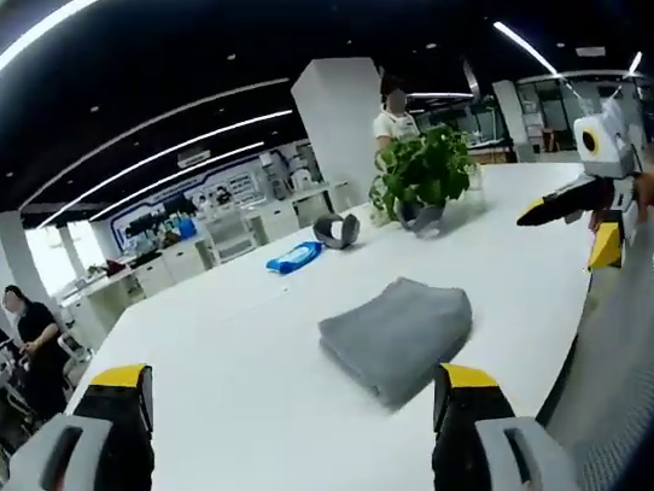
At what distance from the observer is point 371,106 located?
333.3cm

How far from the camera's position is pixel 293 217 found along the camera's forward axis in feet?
9.874

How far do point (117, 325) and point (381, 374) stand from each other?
1.046m

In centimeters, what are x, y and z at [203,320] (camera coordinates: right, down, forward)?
(-32.9, 20.1, 60.7)

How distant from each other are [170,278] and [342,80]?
11.288 feet

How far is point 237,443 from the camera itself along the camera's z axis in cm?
23.2

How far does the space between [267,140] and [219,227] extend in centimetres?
342.8

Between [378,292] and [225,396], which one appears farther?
[378,292]

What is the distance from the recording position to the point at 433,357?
10.81 inches

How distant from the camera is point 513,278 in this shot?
0.373m

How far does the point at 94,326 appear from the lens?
6.666ft

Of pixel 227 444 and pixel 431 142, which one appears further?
pixel 431 142

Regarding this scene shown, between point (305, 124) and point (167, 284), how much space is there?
3.265m

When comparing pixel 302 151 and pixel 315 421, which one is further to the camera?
pixel 302 151

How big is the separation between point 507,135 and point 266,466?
2.263 meters

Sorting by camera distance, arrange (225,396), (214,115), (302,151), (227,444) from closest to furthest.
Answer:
(227,444) < (225,396) < (214,115) < (302,151)

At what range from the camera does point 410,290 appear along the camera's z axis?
399mm

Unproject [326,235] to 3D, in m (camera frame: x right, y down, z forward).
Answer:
(-0.002, -0.033, 0.875)

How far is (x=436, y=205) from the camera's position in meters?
0.669

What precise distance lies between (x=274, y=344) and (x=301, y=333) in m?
0.053

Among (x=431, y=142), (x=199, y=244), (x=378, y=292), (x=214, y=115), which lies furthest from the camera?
(x=214, y=115)

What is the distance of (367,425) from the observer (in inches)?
9.01

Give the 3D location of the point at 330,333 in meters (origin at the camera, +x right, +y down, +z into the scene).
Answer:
(0.006, 0.128, 0.357)
